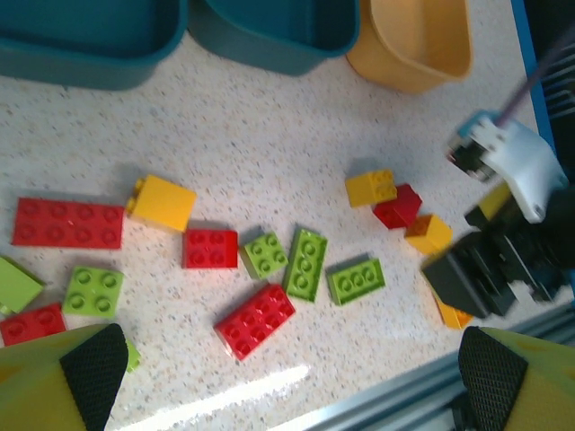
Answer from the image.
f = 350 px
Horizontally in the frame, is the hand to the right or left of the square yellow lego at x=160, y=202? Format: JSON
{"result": "right"}
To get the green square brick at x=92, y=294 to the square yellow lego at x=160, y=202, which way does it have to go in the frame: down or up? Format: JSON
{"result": "up"}
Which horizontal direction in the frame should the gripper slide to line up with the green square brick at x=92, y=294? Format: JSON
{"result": "left"}
